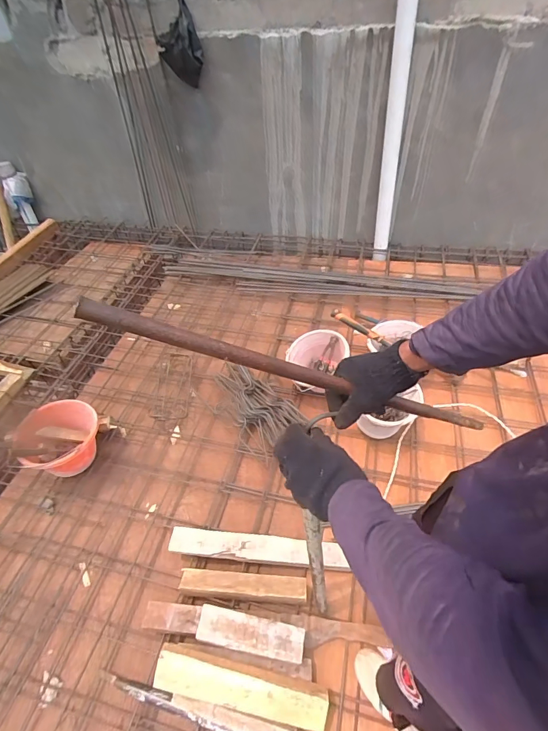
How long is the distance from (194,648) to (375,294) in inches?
64.56

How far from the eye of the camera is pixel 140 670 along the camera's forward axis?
3.352ft

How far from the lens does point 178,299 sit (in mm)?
2163

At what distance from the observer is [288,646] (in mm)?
921

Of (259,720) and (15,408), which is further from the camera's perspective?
(15,408)

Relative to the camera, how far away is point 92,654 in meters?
1.047

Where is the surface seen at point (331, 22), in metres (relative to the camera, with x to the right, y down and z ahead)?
(0.256, -1.517, 1.712)

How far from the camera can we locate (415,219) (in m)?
2.176

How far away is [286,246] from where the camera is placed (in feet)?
7.867

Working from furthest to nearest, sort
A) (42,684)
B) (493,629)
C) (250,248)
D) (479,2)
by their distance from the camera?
1. (250,248)
2. (479,2)
3. (42,684)
4. (493,629)

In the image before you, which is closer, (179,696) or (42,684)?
(179,696)

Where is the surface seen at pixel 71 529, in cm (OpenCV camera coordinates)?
(-67.2, 54.6, 128.8)

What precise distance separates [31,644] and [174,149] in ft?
7.530

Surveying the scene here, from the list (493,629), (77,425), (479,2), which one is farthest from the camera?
(479,2)

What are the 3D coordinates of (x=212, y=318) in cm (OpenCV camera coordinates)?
(-31.9, -24.4, 201.5)

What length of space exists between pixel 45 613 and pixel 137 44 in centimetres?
267.7

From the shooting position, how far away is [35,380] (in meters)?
1.745

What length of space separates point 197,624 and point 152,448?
25.52 inches

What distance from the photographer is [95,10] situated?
2.035 metres

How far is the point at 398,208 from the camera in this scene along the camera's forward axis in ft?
7.023

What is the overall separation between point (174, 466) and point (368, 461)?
703 millimetres

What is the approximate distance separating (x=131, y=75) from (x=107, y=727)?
2815mm

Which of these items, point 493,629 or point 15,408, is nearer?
point 493,629
